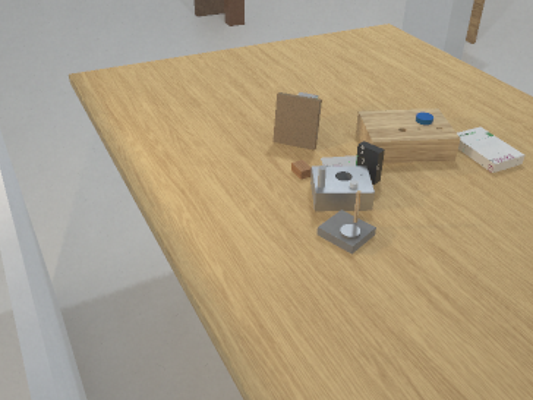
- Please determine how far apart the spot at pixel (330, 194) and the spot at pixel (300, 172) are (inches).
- 4.6 in
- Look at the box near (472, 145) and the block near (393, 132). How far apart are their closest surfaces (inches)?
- 0.5 in
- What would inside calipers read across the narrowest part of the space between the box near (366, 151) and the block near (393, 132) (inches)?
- 1.6 in
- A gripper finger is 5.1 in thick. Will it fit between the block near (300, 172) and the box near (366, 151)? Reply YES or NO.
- NO
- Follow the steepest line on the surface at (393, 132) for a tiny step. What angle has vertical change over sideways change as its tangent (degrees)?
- 1°
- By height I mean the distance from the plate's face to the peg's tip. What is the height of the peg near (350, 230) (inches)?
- 0.3 in
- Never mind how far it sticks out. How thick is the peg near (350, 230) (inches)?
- 1.4 in
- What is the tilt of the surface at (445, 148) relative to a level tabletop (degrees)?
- 90°
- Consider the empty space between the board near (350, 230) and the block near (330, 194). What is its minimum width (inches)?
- 0.7 in
